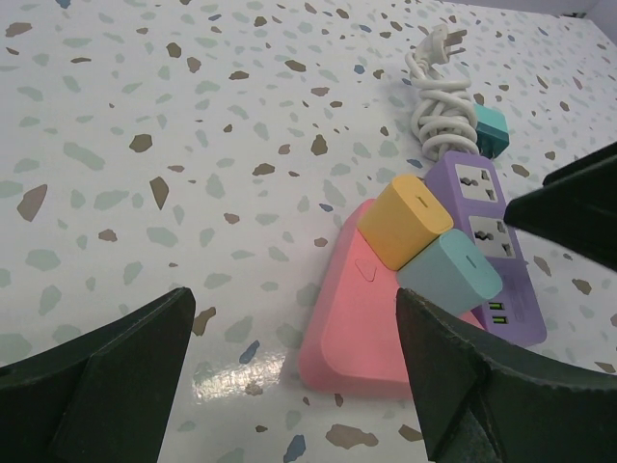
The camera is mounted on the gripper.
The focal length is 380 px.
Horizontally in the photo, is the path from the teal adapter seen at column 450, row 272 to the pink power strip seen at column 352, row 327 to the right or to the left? left
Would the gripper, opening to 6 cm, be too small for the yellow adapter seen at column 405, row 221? no
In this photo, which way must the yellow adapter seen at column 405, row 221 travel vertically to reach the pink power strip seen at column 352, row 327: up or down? down
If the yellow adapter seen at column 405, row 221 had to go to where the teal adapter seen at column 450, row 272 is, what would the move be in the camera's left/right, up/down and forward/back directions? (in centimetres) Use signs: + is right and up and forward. [2.2, -2.8, -1.0]
